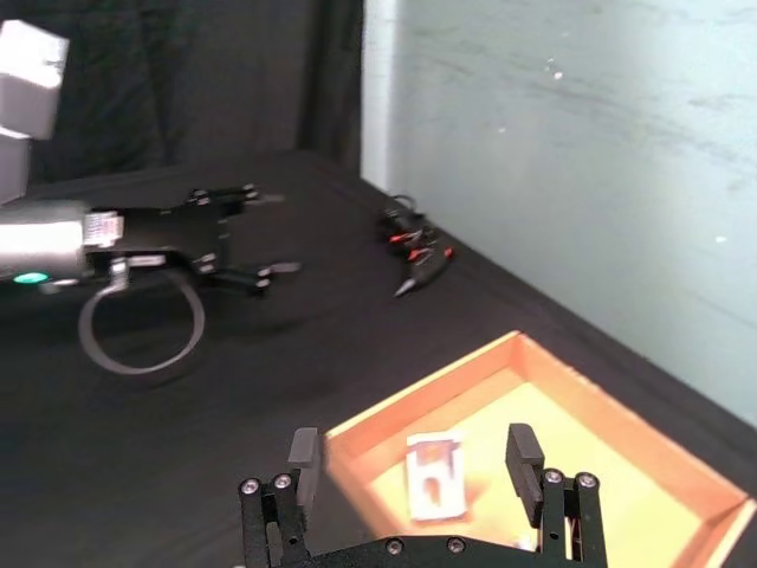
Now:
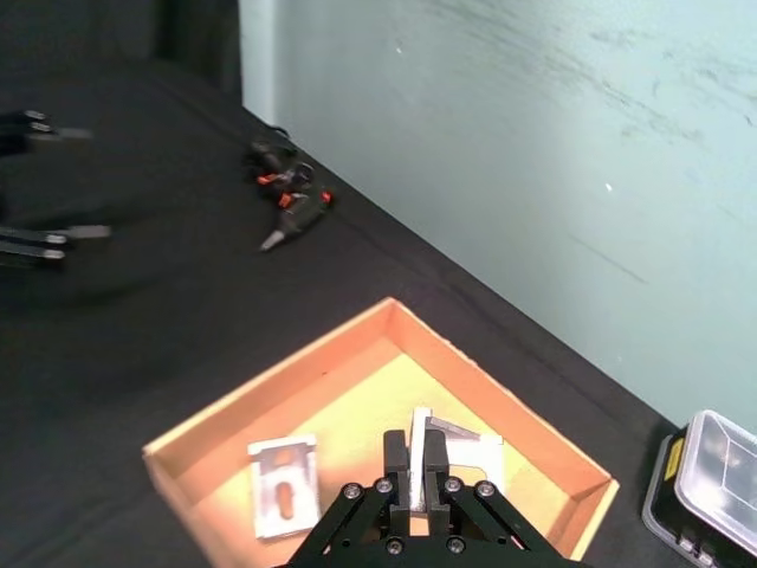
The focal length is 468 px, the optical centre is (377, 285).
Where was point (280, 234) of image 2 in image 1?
[412, 282]
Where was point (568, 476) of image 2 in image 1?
[698, 498]
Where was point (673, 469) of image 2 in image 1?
out of view
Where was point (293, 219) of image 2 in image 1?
[423, 269]
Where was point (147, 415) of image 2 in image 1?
[318, 417]
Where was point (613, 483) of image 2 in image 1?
[748, 504]
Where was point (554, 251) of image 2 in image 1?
[666, 305]
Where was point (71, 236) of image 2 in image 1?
[273, 270]
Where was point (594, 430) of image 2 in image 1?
[724, 463]
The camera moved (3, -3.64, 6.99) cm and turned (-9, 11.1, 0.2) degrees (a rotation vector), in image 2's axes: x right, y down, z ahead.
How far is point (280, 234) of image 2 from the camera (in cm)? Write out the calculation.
In image 1: (412, 282)
Lens distortion: small
Without the rotation = (412, 282) rotated by (9, -11.1, -0.2) degrees = (321, 207)
Parallax in x = 321 - 280 = 41 px
Pixels from centre = 321 - 377 = -56 px
Depth = (focal length · move right - pixels from centre · move ahead) / parallax = (468 · 3 - (-56) · 6.99) / 41 = (1404 - (-391.44)) / 41 = 1795.44 / 41 = 43.8 cm
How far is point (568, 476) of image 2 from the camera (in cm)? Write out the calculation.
In image 1: (698, 498)
Lens distortion: small
Without the rotation = (698, 498) rotated by (9, -11.1, -0.2) degrees = (567, 398)
Parallax in y = 398 - 476 = -78 px
Pixels from centre = 398 - 285 = 113 px
Depth = (focal length · move down - pixels from centre · move ahead) / parallax = (468 · (-3.64) - 113 · 6.99) / (-78) = (-1703.52 - 789.87) / (-78) = -2493.39 / (-78) = 32.0 cm
